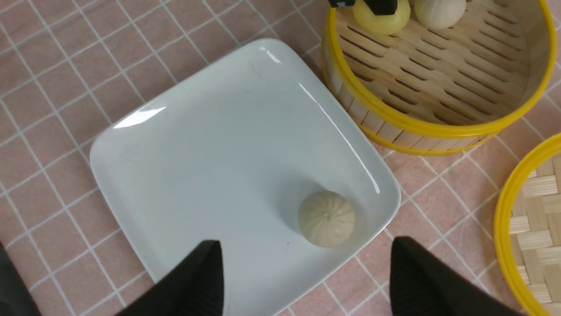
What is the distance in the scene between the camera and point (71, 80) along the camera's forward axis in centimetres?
44.2

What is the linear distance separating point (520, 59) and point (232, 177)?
32.8 cm

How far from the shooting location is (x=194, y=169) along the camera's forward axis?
1.348 ft

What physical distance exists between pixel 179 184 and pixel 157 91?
0.366 feet

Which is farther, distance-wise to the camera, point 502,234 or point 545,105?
point 545,105

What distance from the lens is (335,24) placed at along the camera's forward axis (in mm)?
421

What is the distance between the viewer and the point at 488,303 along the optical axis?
0.262 feet

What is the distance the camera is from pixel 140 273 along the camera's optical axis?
383 millimetres

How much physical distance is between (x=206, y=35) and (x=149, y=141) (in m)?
0.142

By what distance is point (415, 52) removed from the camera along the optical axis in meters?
0.429

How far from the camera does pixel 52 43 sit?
0.456 meters

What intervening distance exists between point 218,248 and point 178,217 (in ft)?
0.981

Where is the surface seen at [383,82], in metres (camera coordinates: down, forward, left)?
(-0.087, 0.418, -0.099)

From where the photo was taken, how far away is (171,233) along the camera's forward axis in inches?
15.42

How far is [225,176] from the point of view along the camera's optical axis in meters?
0.409

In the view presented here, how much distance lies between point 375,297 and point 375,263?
0.031 m

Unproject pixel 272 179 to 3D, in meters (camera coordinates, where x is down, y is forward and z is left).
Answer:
(0.014, 0.409, 0.017)

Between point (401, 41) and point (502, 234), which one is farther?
point (401, 41)

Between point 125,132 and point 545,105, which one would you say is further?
point 545,105

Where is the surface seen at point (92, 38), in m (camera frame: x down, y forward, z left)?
(-0.146, 0.458, 0.225)

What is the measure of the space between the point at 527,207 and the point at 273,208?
0.255m
